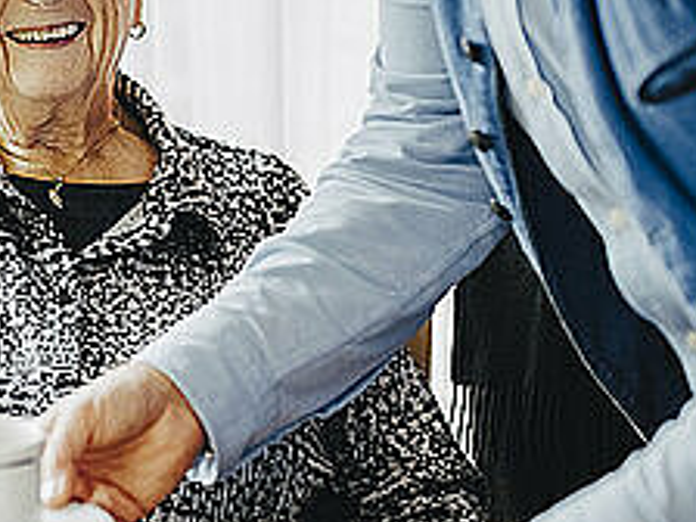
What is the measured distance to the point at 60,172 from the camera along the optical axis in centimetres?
205

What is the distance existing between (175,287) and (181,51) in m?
1.01

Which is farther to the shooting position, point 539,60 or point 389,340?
point 389,340

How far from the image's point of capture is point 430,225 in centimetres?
146

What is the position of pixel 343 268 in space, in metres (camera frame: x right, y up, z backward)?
(0.00, -0.01, -1.43)

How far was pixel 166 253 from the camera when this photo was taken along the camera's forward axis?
1.92 meters

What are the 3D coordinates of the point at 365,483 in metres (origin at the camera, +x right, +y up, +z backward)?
(0.02, -0.20, -1.86)

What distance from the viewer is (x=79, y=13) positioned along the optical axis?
2.01 meters

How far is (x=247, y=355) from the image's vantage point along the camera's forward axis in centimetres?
140

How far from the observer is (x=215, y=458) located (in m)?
1.39

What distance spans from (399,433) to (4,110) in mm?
525

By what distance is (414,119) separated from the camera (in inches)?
58.2

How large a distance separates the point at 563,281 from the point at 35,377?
653 mm

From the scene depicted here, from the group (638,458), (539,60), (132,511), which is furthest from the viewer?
(132,511)

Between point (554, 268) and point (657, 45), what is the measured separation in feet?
0.94

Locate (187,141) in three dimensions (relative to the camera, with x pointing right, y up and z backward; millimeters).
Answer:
(-159, 119, -2028)

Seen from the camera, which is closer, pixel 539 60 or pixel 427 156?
pixel 539 60

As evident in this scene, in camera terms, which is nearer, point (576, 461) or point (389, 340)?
point (389, 340)

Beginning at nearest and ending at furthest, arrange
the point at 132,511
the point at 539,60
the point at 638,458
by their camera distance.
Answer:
the point at 638,458 → the point at 539,60 → the point at 132,511

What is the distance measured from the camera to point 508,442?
2.16 metres

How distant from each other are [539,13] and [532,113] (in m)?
0.08

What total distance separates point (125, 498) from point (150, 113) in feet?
2.39

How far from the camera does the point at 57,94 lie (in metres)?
1.99
